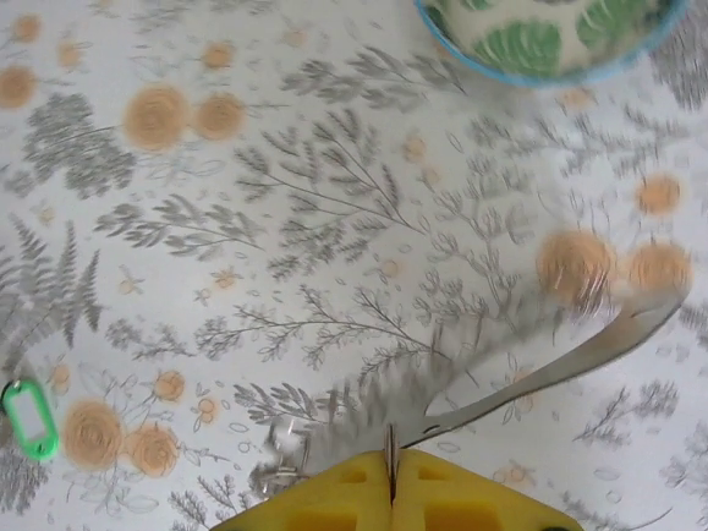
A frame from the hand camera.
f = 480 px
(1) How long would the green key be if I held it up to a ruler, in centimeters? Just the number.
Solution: 4.9
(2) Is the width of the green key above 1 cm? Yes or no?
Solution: yes
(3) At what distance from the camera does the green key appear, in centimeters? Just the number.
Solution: 28.5
